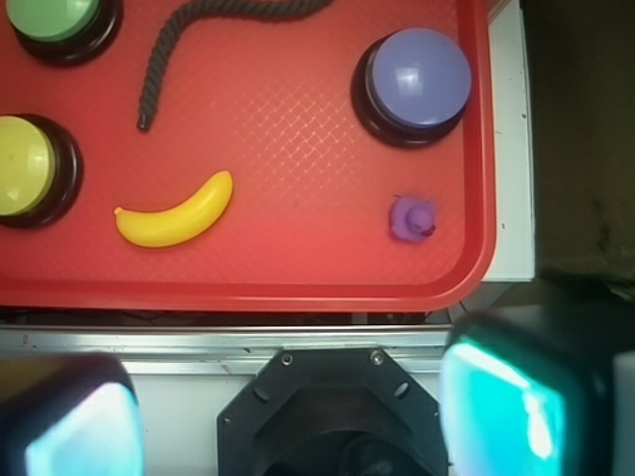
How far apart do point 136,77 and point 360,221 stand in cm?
19.1

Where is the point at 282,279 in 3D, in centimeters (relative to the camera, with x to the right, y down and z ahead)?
(-2.4, 2.9, 28.5)

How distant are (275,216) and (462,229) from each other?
0.132 m

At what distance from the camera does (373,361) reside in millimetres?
267

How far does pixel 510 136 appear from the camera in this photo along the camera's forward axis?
1.001ft

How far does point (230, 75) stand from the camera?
0.950 feet

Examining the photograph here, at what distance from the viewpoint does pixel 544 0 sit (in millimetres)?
298

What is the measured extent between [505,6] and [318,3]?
13.3 cm

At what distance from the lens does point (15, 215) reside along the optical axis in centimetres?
24.8

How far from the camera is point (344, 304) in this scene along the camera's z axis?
0.279 m

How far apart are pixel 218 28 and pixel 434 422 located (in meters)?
0.307

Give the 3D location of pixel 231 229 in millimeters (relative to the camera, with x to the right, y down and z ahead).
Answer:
(-59, -6, 284)

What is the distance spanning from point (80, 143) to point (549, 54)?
0.347m

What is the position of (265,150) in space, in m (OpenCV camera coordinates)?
(-0.036, -0.062, 0.289)

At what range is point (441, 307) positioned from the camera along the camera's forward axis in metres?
0.288

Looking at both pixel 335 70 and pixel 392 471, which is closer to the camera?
pixel 392 471

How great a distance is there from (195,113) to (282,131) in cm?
6.4

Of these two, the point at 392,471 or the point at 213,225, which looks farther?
the point at 213,225

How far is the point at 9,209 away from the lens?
9.51 inches

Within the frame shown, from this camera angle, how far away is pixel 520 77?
307mm
